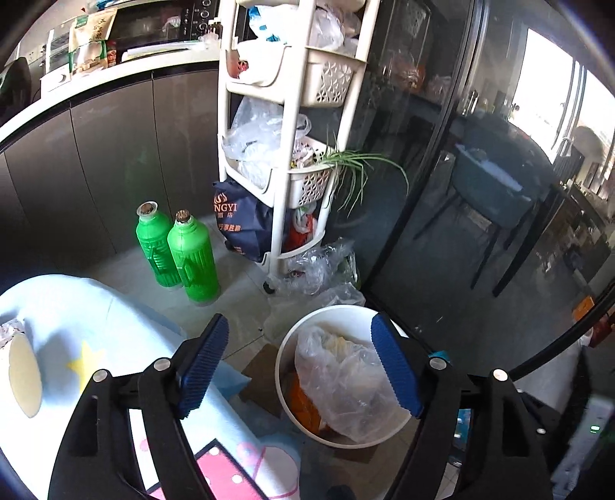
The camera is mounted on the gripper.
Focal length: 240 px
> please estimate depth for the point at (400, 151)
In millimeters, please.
514
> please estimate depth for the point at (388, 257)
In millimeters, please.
731
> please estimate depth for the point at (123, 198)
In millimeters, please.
696
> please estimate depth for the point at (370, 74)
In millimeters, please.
467
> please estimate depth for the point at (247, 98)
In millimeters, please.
587
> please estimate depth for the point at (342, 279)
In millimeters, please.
714
